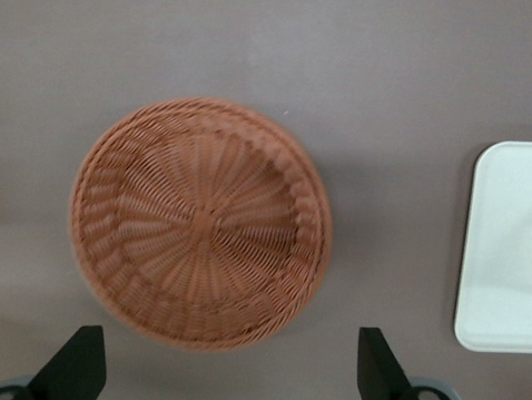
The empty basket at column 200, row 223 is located 14.3 inches from the end effector's fingertips.
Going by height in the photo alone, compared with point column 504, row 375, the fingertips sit higher.
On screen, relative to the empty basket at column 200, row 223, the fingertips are lower.
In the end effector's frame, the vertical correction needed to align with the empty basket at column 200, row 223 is 1.6 inches down.
